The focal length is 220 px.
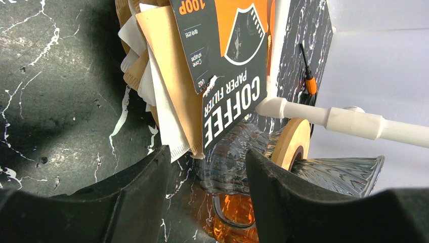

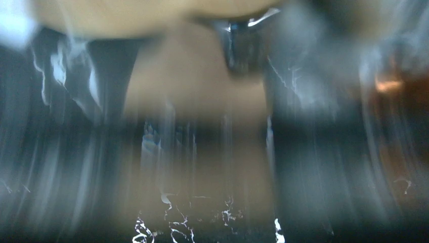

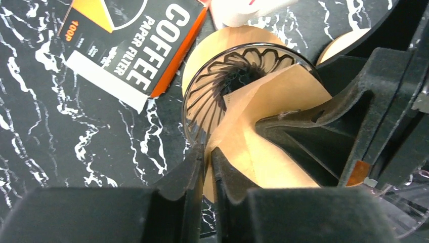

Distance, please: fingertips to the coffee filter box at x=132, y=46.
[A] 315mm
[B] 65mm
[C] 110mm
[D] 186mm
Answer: [D]
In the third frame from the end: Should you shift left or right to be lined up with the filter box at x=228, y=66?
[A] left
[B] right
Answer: [B]
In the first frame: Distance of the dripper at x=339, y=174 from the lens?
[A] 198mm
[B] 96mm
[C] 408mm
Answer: [A]
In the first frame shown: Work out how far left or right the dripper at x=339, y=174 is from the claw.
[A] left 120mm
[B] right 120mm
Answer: [B]
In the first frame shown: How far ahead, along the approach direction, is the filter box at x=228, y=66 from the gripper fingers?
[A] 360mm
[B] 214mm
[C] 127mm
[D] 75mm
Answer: [D]
